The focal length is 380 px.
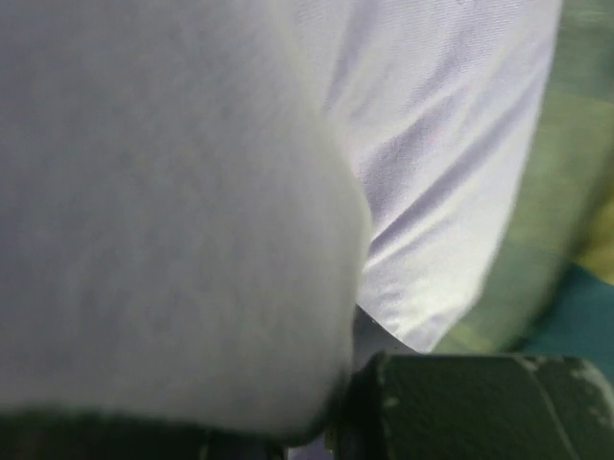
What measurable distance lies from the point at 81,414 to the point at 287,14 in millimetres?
104

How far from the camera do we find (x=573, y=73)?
23.2cm

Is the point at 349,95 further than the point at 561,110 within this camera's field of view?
No

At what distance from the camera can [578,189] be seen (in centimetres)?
33.9

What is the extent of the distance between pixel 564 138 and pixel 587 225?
0.660 ft

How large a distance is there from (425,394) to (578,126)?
0.320m

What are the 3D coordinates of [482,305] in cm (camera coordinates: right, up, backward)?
(14.4, -6.3, -31.7)

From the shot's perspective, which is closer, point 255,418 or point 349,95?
point 255,418

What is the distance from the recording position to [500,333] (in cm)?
38.9

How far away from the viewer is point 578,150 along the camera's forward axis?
11.69 inches

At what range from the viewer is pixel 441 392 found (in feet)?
0.102

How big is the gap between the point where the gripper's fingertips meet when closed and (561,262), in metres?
0.388

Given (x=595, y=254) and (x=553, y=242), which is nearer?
(x=553, y=242)

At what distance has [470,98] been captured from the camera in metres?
0.172

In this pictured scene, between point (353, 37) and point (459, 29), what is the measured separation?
0.182 ft

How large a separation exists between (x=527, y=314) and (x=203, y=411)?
1.559ft

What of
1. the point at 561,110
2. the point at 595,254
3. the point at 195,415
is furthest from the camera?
the point at 595,254

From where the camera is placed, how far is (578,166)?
313 millimetres

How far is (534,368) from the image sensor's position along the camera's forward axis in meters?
0.032

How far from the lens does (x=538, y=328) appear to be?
0.489 m

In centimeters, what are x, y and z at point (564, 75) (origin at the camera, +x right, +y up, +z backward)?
(15.3, 9.5, -22.6)

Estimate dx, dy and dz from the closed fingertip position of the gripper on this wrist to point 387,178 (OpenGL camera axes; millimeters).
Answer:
(34, 41, -12)

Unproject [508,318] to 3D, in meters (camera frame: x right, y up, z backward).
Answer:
(0.202, -0.090, -0.385)

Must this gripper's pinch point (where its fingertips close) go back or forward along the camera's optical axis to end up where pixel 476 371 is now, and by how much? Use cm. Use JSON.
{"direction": "back", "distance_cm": 11.7}

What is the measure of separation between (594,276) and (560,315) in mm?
66

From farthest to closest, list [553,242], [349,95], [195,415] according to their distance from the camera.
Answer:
[553,242] > [349,95] > [195,415]
